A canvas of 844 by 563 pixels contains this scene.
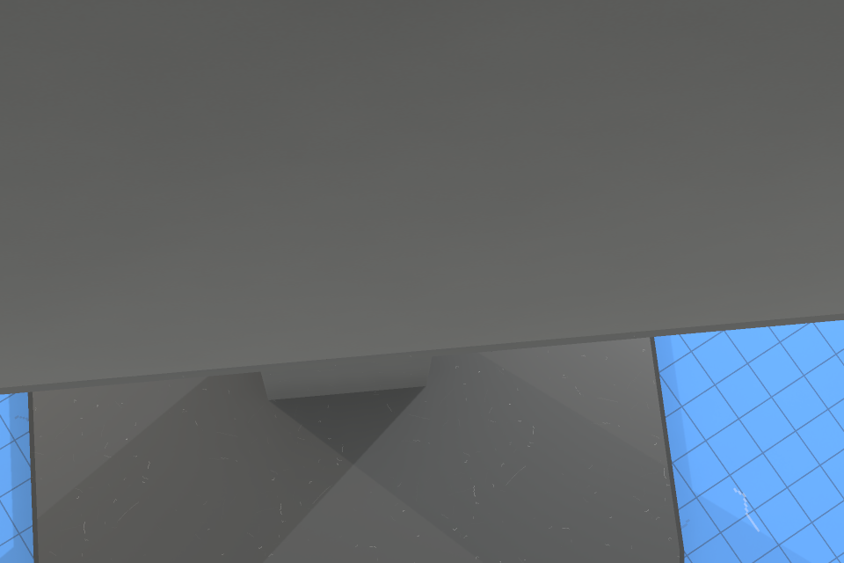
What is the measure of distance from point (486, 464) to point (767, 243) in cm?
19.2

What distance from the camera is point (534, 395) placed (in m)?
0.56

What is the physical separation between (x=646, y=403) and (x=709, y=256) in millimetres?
175

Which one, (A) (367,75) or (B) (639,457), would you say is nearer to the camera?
(A) (367,75)

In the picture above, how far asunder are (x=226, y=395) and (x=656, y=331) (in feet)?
0.54

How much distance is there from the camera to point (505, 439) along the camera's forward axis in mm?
560

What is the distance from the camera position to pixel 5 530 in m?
0.56

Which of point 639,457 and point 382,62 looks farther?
point 639,457

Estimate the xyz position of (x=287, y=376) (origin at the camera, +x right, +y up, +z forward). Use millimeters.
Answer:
(-44, -31, 527)

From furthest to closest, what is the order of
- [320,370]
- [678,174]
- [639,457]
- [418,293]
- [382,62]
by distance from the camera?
[639,457]
[320,370]
[418,293]
[678,174]
[382,62]

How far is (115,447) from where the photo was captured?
0.55m

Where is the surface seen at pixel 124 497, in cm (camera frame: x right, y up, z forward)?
(-10.1, -7.3, 55.0)

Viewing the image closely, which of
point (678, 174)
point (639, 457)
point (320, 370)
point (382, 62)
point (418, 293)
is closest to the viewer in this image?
point (382, 62)

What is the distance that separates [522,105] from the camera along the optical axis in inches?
11.28

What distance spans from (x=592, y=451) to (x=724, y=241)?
188 mm

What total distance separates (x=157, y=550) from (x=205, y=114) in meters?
0.30

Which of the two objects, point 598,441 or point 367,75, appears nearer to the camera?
point 367,75

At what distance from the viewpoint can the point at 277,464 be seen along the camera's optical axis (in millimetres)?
555

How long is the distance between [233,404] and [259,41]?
32.3 centimetres

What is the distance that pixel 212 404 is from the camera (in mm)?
560

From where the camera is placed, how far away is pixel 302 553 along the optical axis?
54.7cm

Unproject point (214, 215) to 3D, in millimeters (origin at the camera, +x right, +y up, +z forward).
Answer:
(-42, 13, 329)

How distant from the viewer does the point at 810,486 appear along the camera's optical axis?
22.44 inches
